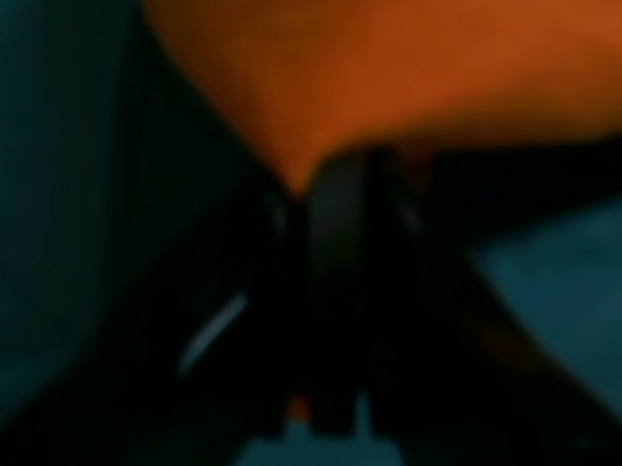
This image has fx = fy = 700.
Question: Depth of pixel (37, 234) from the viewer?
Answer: 205 mm

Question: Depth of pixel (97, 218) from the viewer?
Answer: 206 mm

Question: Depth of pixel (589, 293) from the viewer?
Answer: 205 mm

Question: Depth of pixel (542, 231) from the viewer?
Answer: 208 mm

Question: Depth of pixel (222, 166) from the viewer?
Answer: 208 mm

